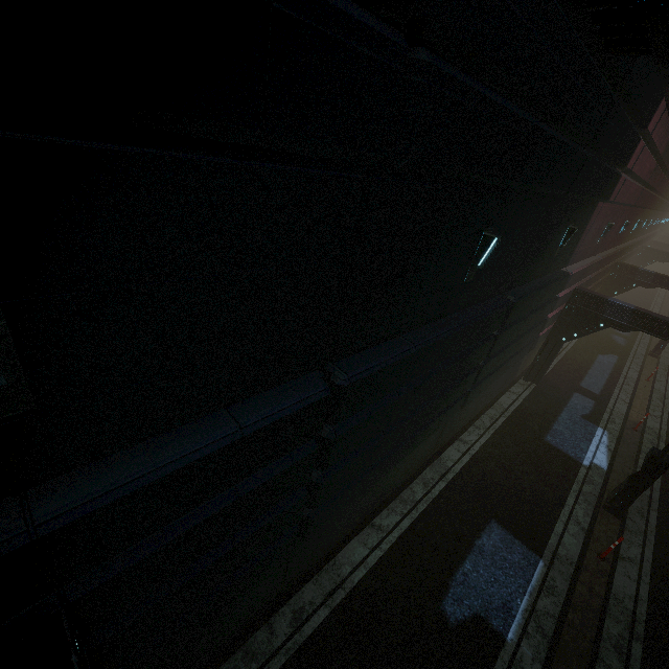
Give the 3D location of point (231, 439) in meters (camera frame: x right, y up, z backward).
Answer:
(-0.95, -0.97, -3.09)

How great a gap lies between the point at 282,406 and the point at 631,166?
42.9ft

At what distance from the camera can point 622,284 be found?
73.0ft

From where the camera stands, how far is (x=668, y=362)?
71.7 feet

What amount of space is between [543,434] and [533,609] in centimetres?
703

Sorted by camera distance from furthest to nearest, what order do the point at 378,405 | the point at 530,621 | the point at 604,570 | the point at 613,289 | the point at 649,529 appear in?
the point at 613,289
the point at 649,529
the point at 604,570
the point at 530,621
the point at 378,405

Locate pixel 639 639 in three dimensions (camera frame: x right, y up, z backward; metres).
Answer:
(6.92, -6.92, -7.60)

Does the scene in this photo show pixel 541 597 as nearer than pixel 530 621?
No

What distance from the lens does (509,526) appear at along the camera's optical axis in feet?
31.0

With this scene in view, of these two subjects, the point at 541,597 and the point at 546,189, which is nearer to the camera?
the point at 546,189

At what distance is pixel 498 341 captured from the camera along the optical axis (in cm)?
882

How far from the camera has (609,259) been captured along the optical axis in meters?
18.7

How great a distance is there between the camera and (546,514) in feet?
32.8

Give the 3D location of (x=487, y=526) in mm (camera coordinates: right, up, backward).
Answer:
(4274, -5354, -9336)

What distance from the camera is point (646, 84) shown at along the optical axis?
6.99 metres

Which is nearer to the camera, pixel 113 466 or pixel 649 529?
pixel 113 466

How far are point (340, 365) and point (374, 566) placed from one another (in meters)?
6.28

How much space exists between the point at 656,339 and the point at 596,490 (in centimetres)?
2151

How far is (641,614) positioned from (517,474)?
13.0 feet

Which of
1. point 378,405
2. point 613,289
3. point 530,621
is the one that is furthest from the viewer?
point 613,289

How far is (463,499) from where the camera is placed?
9953 mm

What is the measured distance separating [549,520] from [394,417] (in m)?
7.69

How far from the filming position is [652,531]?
33.4ft
